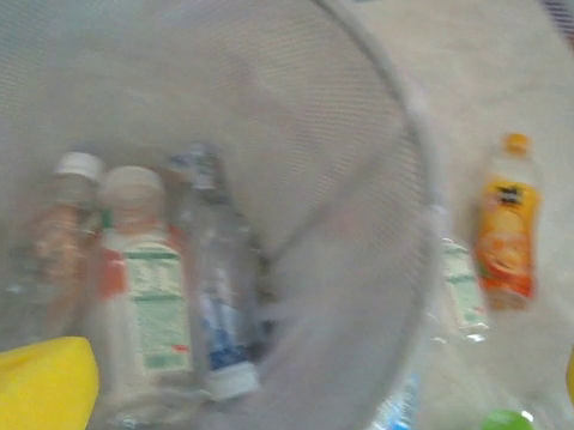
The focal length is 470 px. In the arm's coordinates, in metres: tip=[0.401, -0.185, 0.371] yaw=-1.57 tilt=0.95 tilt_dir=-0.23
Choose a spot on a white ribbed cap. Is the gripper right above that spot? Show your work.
White ribbed cap: pixel (85, 164)
Spot straight below the gripper: (213, 400)
Gap right in the picture ≈ -0.109 m
Gap up in the picture ≈ 0.160 m
Picture right, in the arm's axes = (cos(yaw), sin(yaw)) = (cos(-1.57), sin(-1.57)) = (0.001, -1.000)
Picture up, in the arm's axes = (-sin(yaw), cos(yaw)) = (1.000, 0.001)
Move = gap right * picture right + gap up * picture up = -0.109 * (0.001, -1.000) + 0.160 * (1.000, 0.001) = (0.160, 0.109) m
New position = tip + move = (0.401, -0.185) + (0.160, 0.109) = (0.561, -0.076) m
Length of the move = sqrt(0.160^2 + 0.109^2) = 0.194 m
Lined up (within 0.02 m)? 0.194 >= 0.02, so no
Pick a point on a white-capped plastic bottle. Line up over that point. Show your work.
White-capped plastic bottle: pixel (144, 325)
Spot straight below the gripper: (213, 400)
Gap right in the picture ≈ -0.045 m
Gap up in the picture ≈ 0.033 m
Picture right, in the arm's axes = (cos(yaw), sin(yaw)) = (cos(-1.57), sin(-1.57)) = (0.001, -1.000)
Picture up, in the arm's axes = (-sin(yaw), cos(yaw)) = (1.000, 0.001)
Move = gap right * picture right + gap up * picture up = -0.045 * (0.001, -1.000) + 0.033 * (1.000, 0.001) = (0.033, 0.045) m
New position = tip + move = (0.401, -0.185) + (0.033, 0.045) = (0.434, -0.140) m
Length of the move = sqrt(0.033^2 + 0.045^2) = 0.056 m
Lined up to begin with (within 0.02 m)? 0.056 >= 0.02, so no
